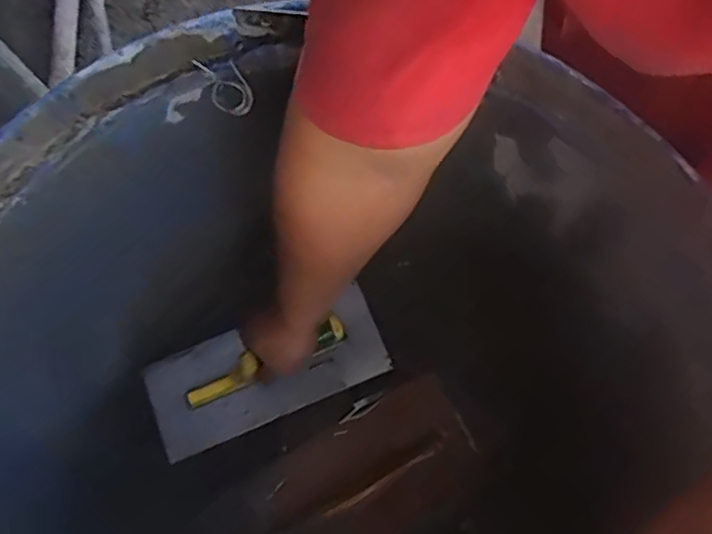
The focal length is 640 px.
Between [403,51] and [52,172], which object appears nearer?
[403,51]

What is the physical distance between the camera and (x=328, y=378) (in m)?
0.76

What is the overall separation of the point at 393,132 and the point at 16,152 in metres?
0.25

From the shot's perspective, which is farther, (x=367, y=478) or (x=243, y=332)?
(x=367, y=478)

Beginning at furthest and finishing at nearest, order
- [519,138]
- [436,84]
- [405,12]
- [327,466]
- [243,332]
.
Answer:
[327,466] > [243,332] > [519,138] > [436,84] > [405,12]

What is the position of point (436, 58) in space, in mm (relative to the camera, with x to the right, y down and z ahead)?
(37, -95, 289)

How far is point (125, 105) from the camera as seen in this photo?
1.428 ft

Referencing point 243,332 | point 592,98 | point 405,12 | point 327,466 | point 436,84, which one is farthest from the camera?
point 327,466

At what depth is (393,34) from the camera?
28.1cm

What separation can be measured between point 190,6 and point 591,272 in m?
1.27

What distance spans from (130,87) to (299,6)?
0.414 ft

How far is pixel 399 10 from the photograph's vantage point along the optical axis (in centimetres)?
26.9

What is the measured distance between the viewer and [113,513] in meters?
0.77

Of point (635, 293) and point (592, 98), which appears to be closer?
point (592, 98)

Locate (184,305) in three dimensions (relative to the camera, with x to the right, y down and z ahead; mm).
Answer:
(-207, 47, 788)

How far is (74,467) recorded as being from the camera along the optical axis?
73.2 centimetres

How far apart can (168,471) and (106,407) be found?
12.1 cm

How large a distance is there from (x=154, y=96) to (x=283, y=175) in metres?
0.12

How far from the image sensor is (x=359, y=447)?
0.74 metres

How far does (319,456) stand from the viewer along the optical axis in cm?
73.5

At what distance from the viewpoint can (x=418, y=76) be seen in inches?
11.67

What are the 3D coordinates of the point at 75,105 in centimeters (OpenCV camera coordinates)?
(-18.1, -10.5, 42.3)

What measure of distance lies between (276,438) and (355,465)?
9.6cm
